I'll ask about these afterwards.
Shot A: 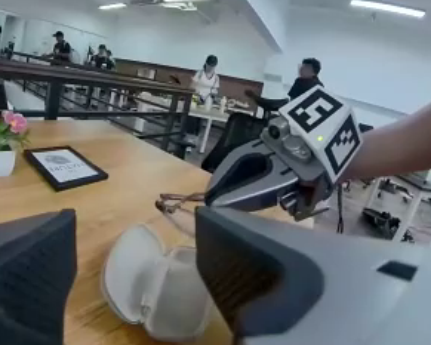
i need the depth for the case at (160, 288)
The estimated depth of the case at (160, 288) from the camera is 0.29 metres.
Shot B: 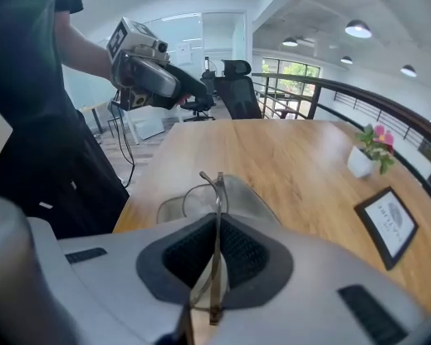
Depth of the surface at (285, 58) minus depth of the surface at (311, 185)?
The range offset of the surface at (285, 58) beyond the surface at (311, 185) is 3.10 metres.
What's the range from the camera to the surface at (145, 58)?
The range from the camera to the surface at (145, 58) is 0.14 metres.
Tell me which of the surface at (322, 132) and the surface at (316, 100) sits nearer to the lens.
Of the surface at (322, 132) and the surface at (316, 100), the camera is closer to the surface at (322, 132).
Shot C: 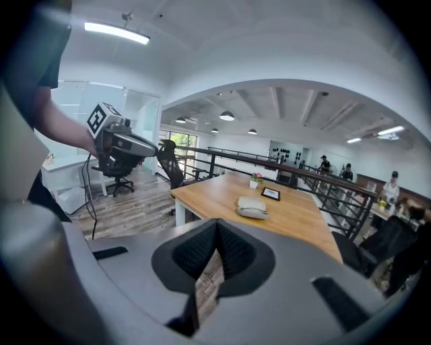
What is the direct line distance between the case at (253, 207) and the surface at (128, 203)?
Measured point to point, the case at (253, 207) and the surface at (128, 203) are 2.04 metres apart.
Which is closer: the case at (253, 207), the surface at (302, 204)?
Comparing how far the case at (253, 207) and the surface at (302, 204) are from the camera, the nearer is the case at (253, 207).
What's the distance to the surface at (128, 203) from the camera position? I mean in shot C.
The estimated depth of the surface at (128, 203) from the camera is 1.44 metres.
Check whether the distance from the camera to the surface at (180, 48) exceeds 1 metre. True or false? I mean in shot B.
true
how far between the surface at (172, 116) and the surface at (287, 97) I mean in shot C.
The distance separating the surface at (172, 116) and the surface at (287, 97) is roughly 5.60 metres.
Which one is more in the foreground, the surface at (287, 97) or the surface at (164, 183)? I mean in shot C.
Of the surface at (287, 97) and the surface at (164, 183), the lower depth value goes to the surface at (164, 183).
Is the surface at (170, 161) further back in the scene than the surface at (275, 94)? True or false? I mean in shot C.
false
